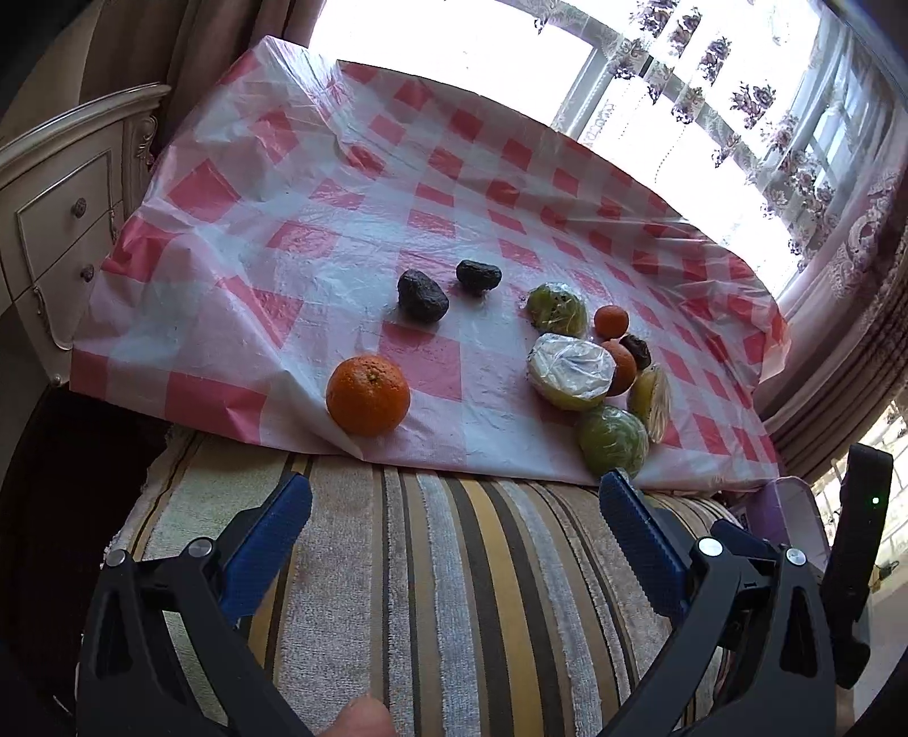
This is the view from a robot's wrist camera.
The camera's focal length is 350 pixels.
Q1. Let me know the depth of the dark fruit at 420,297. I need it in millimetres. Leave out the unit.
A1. 230

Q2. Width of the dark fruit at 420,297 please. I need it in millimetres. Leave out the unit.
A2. 39

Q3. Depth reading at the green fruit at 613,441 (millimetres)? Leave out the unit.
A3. 204

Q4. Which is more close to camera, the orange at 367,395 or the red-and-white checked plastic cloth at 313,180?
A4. orange

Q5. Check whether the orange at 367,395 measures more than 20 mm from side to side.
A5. yes

